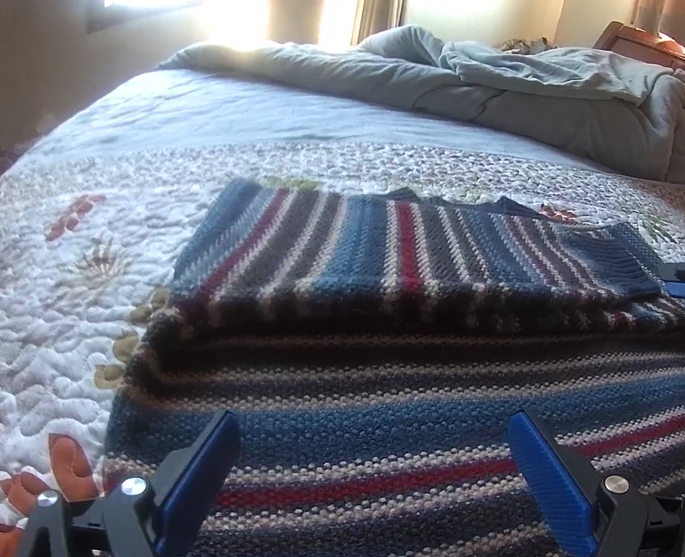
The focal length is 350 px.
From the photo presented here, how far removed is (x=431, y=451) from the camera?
0.145 meters

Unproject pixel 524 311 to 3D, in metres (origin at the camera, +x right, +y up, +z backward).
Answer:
(0.117, -0.019, -0.205)

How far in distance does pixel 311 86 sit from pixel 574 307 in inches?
34.69

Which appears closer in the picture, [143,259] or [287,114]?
[143,259]

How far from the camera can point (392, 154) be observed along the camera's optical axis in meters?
0.498

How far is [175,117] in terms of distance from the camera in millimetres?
667

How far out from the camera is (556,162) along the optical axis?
56.1 cm

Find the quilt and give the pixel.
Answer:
(32,290)

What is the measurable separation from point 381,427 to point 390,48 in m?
1.164

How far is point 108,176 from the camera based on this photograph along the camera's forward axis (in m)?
0.417

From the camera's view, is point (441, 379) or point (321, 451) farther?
point (441, 379)

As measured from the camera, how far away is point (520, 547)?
10.4 cm

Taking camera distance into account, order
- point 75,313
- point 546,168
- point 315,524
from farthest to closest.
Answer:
point 546,168
point 75,313
point 315,524

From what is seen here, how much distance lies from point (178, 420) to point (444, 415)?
0.135 meters

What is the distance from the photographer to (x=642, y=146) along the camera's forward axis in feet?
1.801

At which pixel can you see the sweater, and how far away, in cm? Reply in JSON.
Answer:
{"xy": [432, 473], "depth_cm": 13.5}

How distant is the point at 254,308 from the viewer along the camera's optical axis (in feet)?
0.616

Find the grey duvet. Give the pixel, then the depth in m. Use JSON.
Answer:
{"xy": [489, 90], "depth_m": 0.675}

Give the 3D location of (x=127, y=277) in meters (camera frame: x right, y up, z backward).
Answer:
(-0.175, 0.005, -0.247)

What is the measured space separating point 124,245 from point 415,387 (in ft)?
0.917
